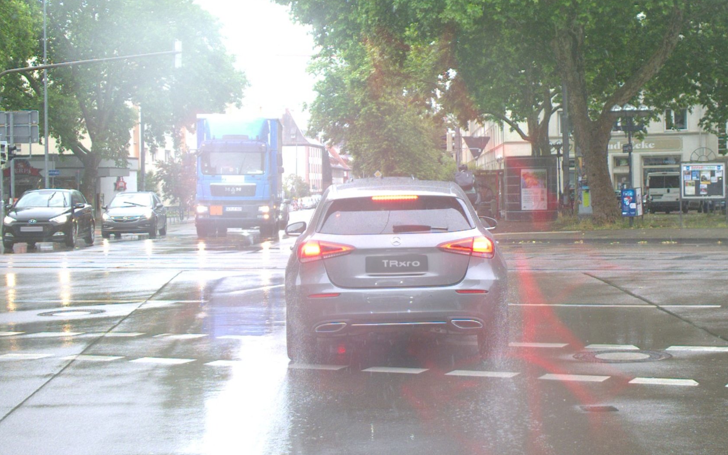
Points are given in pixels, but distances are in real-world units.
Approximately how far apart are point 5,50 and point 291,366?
61.2m

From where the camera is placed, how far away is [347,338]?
11.1m

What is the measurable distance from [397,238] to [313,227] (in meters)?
0.63

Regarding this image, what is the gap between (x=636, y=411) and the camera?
9.46 metres

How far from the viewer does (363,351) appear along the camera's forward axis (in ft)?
36.2

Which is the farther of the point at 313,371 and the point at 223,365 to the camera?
the point at 223,365

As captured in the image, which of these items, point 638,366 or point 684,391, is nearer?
point 684,391

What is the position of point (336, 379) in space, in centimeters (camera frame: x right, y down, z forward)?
(-20, 112, 1106)

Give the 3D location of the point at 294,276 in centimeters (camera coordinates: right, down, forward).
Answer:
(-51, 36, 1106)

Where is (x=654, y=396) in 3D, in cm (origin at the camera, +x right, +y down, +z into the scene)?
(197, 114, 1006)

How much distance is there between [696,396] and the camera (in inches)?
395

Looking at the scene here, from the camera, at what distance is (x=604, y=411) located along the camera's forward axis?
9472mm

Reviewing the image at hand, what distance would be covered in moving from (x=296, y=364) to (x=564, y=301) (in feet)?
6.70

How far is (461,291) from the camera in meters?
11.1

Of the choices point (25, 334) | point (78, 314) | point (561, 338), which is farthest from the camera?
point (78, 314)

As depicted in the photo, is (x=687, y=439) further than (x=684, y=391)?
No

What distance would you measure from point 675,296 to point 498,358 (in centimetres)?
696

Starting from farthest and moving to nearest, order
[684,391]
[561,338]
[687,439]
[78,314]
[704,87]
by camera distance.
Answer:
1. [704,87]
2. [78,314]
3. [561,338]
4. [684,391]
5. [687,439]

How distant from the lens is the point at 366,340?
11.2 metres

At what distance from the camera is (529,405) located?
1084 centimetres

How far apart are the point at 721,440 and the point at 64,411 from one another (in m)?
4.21

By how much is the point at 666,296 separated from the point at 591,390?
6.81 metres

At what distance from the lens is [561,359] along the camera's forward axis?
1097cm
